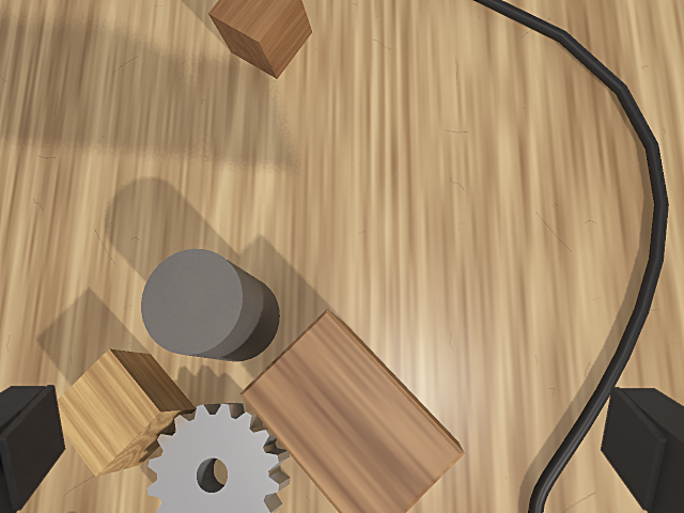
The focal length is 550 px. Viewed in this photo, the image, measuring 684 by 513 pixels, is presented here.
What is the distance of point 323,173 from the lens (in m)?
0.262

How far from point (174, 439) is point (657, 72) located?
0.265 meters

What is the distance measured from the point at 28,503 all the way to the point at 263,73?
0.230 m

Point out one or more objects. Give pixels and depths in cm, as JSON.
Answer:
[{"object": "gear", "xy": [228, 444], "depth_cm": 22.2}, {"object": "block", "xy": [351, 421], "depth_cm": 19.1}, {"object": "cube", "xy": [121, 410], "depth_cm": 21.5}, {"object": "cylinder", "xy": [208, 308], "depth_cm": 20.1}]

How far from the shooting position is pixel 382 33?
0.903ft

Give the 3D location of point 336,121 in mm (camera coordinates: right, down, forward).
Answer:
(-3, -66, 268)

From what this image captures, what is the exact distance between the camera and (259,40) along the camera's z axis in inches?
9.80

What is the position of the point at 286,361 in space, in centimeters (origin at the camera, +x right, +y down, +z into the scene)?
(-2.0, 3.8, 19.9)

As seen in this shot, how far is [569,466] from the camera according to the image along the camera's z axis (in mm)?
217

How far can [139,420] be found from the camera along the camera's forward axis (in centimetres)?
21.3

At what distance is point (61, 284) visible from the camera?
27.0 centimetres

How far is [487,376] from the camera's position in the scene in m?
0.230

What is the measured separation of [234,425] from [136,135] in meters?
0.157

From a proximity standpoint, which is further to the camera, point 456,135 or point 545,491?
point 456,135

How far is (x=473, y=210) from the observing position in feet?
0.810

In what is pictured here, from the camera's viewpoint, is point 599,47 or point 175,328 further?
point 599,47

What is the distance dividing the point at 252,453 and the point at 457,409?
0.085 meters

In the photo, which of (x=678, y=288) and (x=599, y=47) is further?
(x=599, y=47)
